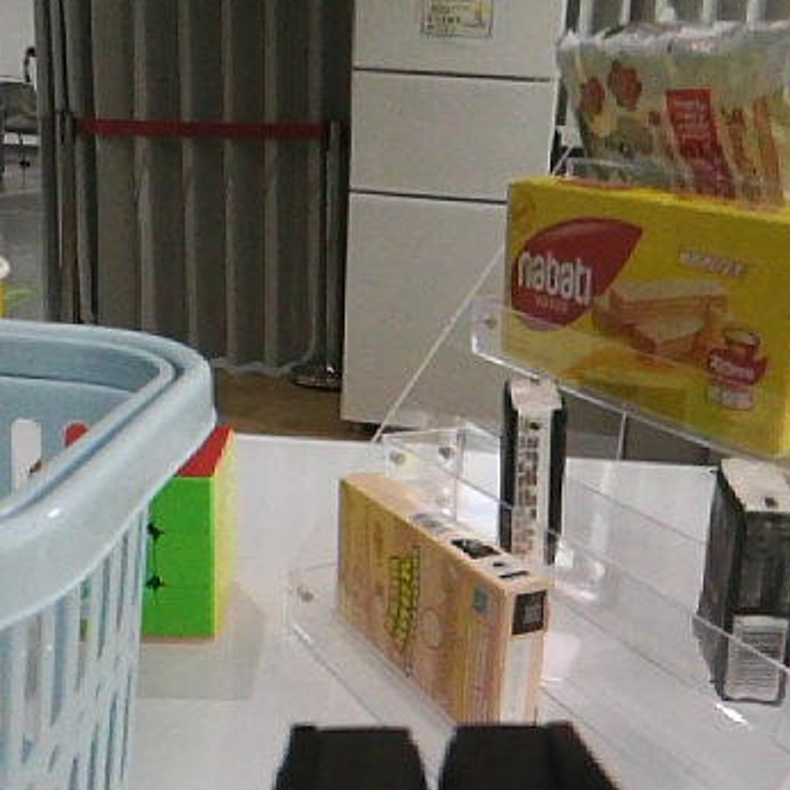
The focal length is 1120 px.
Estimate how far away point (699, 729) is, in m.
0.535
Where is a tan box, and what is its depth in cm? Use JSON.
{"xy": [444, 601], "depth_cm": 50.2}
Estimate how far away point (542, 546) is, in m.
0.507
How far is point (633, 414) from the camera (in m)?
0.519
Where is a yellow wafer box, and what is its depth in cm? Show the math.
Pixel: (706, 313)
Edge pixels: (666, 422), (696, 198)
Apparent size = √((696 - 666)² + (422 - 198)²) = 226 px
Real size ≈ 9.6 cm
Depth = focal length × real size / apparent size = 1120 × 9.6 / 226 = 47.6 cm
